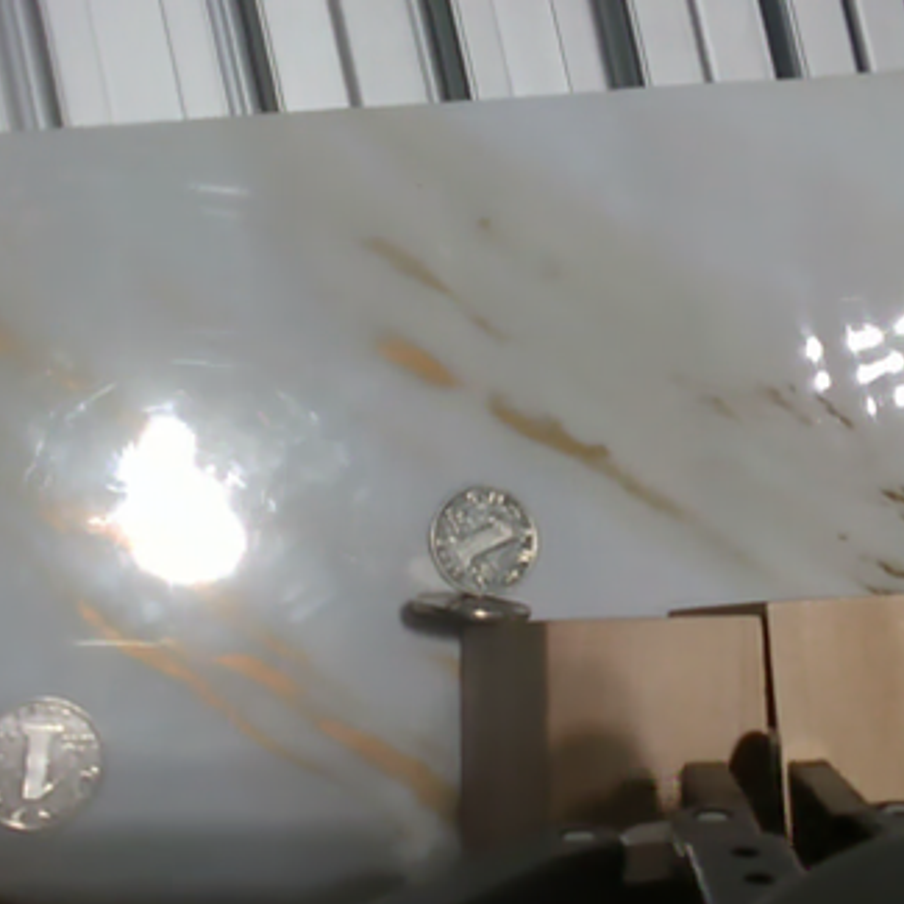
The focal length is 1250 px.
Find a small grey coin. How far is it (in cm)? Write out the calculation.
Location: (37, 755)
Opposite edges: (11, 714), (63, 818)
Size in pixels = sqrt((63 - 11)^2 + (818 - 714)^2) = 116 px
Physical size: about 2.3 cm
Distance = focal length * physical size / size in pixels = 1250 * 2.3 / 116 = 24.8 cm
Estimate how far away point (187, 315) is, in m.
0.27
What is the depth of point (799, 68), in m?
0.33
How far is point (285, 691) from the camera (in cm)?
26.2
